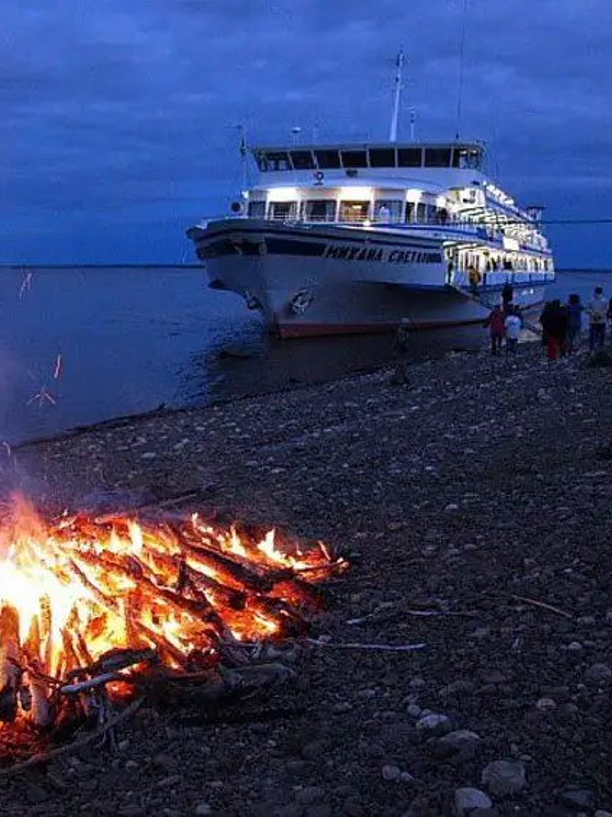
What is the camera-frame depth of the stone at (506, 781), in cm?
403.1
